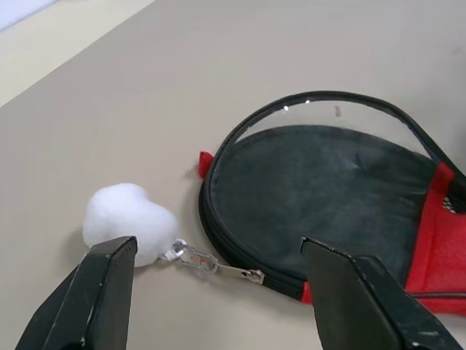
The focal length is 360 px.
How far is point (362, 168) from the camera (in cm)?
24.9
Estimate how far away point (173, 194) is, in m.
0.253
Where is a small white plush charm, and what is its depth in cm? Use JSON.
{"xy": [119, 211], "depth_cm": 19.7}
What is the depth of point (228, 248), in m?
0.208
